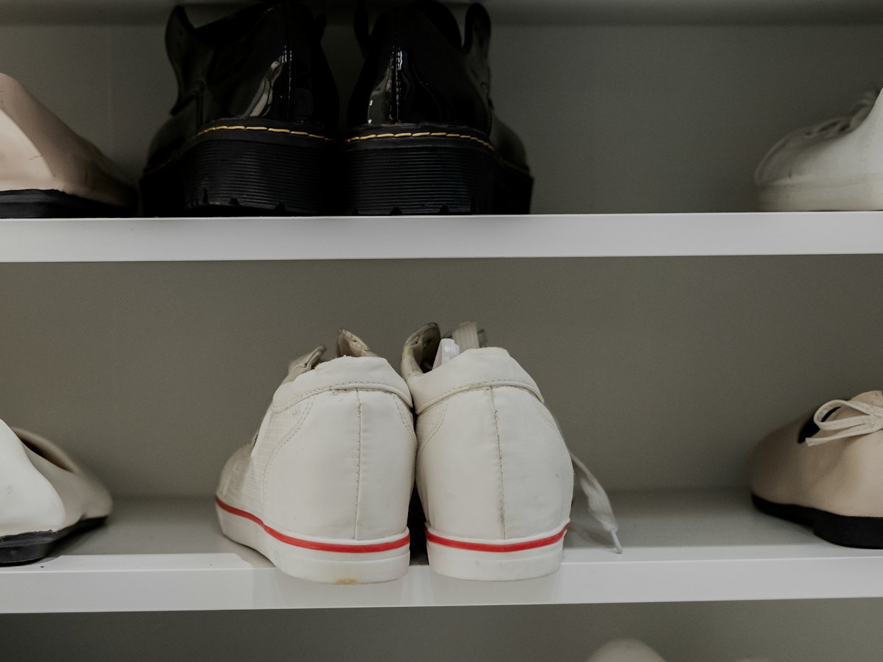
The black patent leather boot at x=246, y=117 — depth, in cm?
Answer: 59.9
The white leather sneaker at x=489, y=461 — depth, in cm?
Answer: 55.3
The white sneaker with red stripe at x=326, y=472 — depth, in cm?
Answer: 54.6
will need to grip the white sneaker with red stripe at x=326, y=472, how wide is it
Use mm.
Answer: 88
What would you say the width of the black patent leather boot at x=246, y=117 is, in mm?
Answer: 118
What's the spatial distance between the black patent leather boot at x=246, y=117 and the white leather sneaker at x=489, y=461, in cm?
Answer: 21.9
